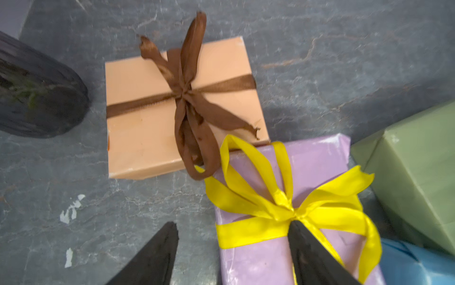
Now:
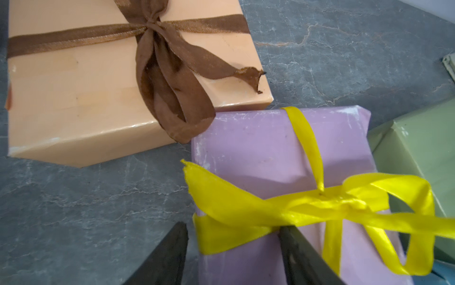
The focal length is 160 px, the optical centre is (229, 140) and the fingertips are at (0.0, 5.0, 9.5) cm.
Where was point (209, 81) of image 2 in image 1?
[222, 130]
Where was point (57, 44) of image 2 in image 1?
[131, 109]
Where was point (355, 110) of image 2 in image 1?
[335, 138]
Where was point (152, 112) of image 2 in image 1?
[182, 156]
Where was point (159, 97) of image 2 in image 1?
[187, 145]
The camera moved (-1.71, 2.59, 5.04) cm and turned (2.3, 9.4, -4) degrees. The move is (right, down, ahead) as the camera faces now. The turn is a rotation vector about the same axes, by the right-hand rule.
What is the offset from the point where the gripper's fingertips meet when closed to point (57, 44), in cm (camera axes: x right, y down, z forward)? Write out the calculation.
Match in image 1: (131, 109)
Lens distortion: small
Corrected for the turn = (131, 109) rotated by (-2.3, -9.4, 4) degrees = (94, 104)
Shift in y = 104 − 44 = 60 px
Pixels from centre = 104 − 140 = -36 px
Depth = (focal length × move down − pixels from centre × move ahead) / shift = (160 × 2.59 − (-36) × 5.04) / 60 = (414.4 − (-181.44)) / 60 = 595.84 / 60 = 9.9 cm
Right of the camera ≈ -10.7 cm
Down from the camera ≈ -5.6 cm
From the fingertips = (right, down, depth) − fingertips = (-10.7, -5.6, 9.9) − (0.0, 5.0, 9.5) = (-10.7, -10.6, 0.4) cm
If I closed now, would that point be between the fingertips? no
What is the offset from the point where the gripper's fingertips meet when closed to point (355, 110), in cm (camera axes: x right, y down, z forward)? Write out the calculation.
Match in image 1: (335, 138)
Lens distortion: small
Corrected for the turn = (335, 138) rotated by (-2.3, -9.4, 4) degrees = (300, 150)
Shift in x = 300 − 355 = -55 px
Pixels from centre = 300 − 229 = 71 px
Depth = (focal length × move right − pixels from centre × move ahead) / shift = (160 × (-1.71) − 71 × 5.04) / (-55) = (-273.6 − 357.84) / (-55) = -631.44 / (-55) = 11.5 cm
Right of the camera ≈ 9.0 cm
Down from the camera ≈ -2.0 cm
From the fingertips = (right, down, depth) − fingertips = (9.0, -2.0, 11.5) − (0.0, 5.0, 9.5) = (9.0, -7.0, 2.0) cm
If I closed now, would that point be between the fingertips? no
